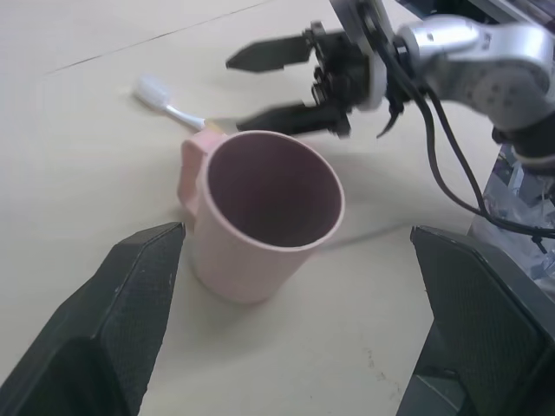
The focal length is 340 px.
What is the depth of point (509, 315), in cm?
6.3
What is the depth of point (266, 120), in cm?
27.3
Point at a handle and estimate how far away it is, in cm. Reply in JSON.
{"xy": [195, 149], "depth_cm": 23.1}
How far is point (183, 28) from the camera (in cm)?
37.9
